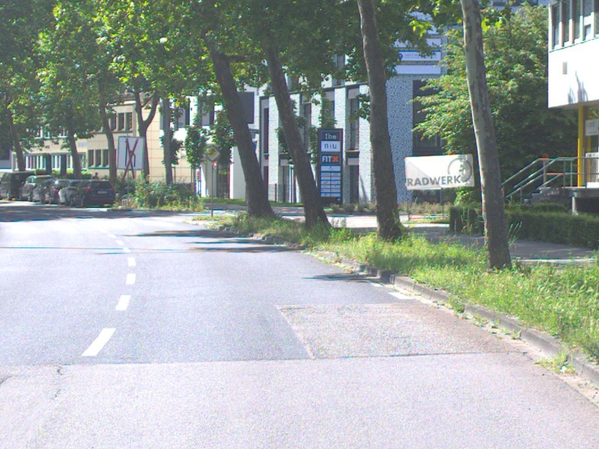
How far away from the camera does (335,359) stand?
1562cm

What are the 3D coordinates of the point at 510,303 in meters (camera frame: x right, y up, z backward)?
(2.14, -0.79, -19.91)

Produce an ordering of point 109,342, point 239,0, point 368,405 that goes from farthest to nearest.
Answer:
1. point 239,0
2. point 109,342
3. point 368,405

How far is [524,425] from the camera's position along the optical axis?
11365mm

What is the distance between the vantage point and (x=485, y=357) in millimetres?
15447

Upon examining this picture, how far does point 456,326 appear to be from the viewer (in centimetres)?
1859

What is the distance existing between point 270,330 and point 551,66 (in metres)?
55.3

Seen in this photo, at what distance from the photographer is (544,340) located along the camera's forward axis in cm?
1664

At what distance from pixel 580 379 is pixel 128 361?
390cm

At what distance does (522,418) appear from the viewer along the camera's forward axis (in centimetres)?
1172

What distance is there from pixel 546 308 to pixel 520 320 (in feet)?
1.42

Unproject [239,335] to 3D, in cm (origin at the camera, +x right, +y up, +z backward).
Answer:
(-55, -102, -1826)

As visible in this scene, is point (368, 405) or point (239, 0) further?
point (239, 0)

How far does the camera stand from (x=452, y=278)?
25194mm

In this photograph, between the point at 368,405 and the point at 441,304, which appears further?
the point at 441,304

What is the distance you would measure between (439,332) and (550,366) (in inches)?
133

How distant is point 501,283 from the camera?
22957 mm

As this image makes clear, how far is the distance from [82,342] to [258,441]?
21.0 ft

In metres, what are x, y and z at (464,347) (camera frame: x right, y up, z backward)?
(1.38, -1.01, -16.40)

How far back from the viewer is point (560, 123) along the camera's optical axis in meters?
73.0

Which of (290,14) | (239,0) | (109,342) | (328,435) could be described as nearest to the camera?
(328,435)

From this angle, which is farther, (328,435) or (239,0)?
(239,0)

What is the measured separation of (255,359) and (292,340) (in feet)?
5.96
